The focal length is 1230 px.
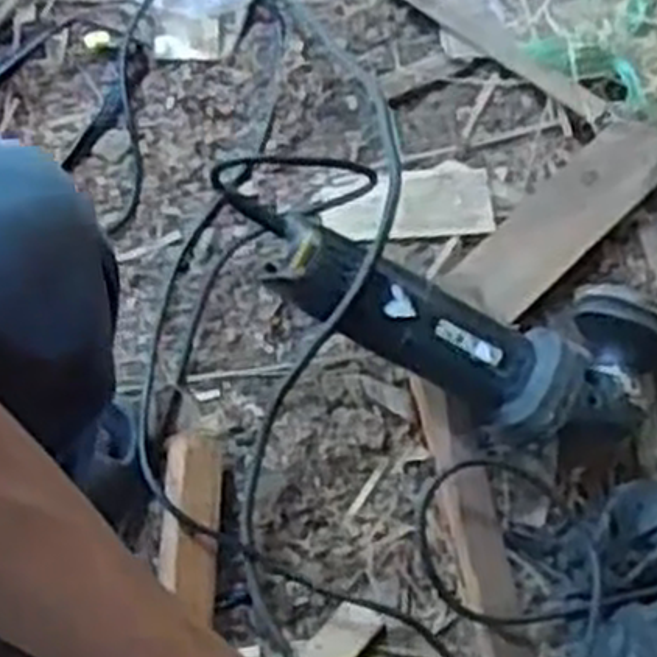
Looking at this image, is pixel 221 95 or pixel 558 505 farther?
pixel 221 95

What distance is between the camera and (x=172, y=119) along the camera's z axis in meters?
0.96

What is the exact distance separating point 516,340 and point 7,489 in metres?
0.52

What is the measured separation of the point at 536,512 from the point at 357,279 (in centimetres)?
20.6

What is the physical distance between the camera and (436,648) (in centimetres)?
81.1

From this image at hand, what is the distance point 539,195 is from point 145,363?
321 millimetres

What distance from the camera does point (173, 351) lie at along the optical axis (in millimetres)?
893

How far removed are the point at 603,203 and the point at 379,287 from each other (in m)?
0.22

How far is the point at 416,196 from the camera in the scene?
951 millimetres

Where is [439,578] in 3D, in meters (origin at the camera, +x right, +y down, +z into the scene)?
(0.074, 0.169, 0.831)

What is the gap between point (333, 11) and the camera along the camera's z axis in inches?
40.02

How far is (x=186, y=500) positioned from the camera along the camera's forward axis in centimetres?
82.1

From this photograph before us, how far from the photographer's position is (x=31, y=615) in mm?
356

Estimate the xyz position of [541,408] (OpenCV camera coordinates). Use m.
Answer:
(0.137, 0.053, 0.819)

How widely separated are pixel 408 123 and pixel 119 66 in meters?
0.23

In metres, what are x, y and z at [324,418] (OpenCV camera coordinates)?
(-0.004, 0.064, 0.875)

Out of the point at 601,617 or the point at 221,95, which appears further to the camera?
the point at 221,95

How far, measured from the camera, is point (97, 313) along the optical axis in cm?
45.5

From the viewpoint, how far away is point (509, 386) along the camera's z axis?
82.5cm

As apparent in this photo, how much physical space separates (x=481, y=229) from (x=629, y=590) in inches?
11.31
